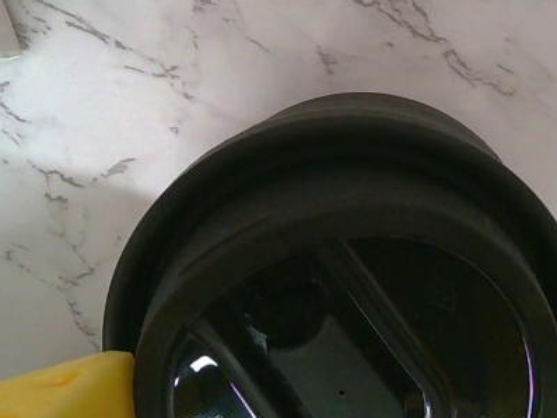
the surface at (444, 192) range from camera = 0.085 metres
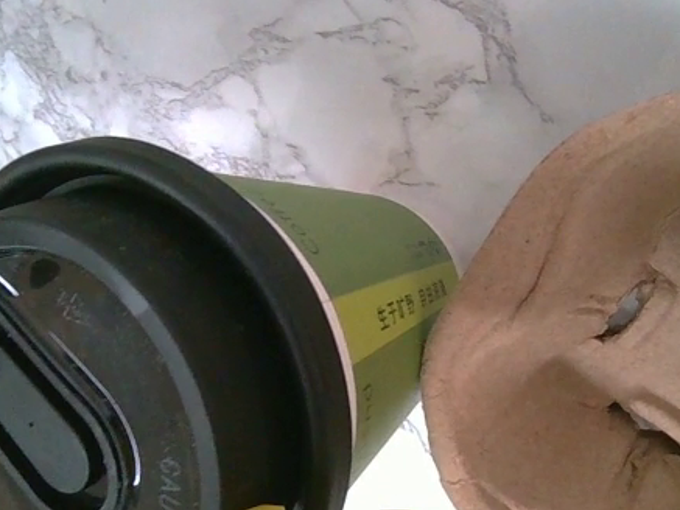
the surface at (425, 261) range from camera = 0.150 metres
